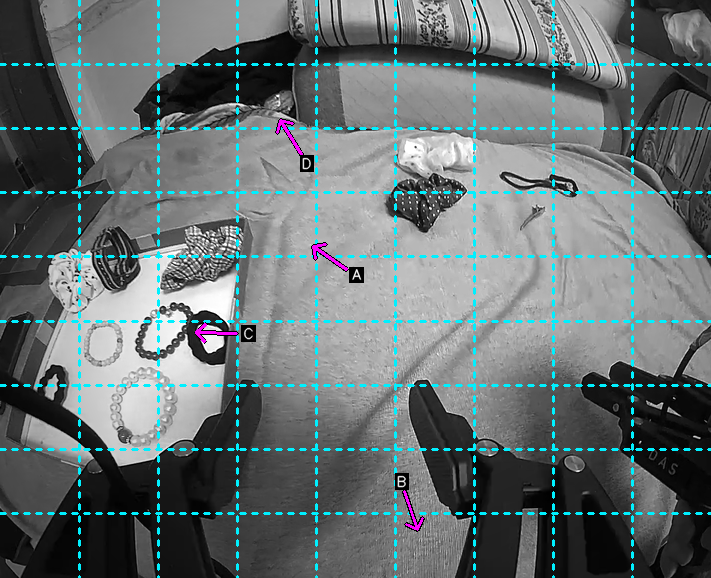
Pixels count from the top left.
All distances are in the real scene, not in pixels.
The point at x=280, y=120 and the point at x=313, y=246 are 15 inches apart.
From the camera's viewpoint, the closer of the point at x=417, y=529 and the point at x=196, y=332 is the point at x=417, y=529.
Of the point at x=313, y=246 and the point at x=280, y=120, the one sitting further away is the point at x=280, y=120.
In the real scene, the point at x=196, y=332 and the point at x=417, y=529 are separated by 9 inches, point to point.
